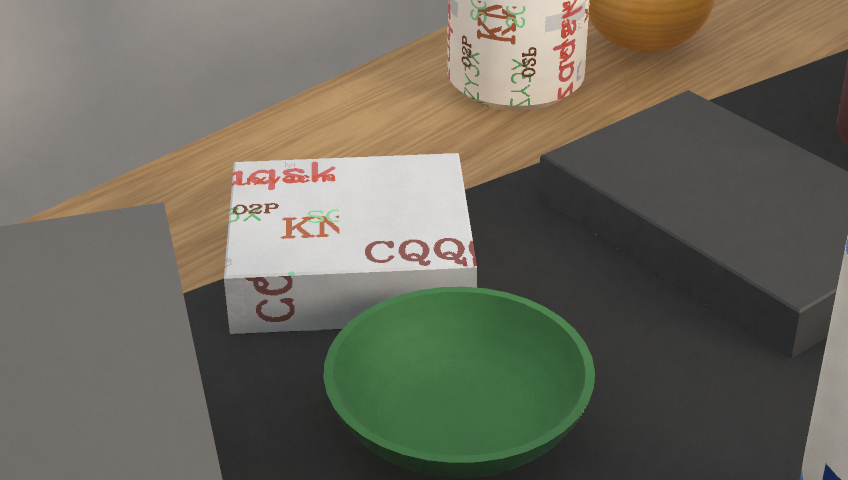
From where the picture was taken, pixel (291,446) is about 460 mm away.
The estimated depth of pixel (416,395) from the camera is 474 mm.
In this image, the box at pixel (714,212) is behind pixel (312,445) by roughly 70 mm.
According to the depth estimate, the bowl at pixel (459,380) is 480 mm from the camera.
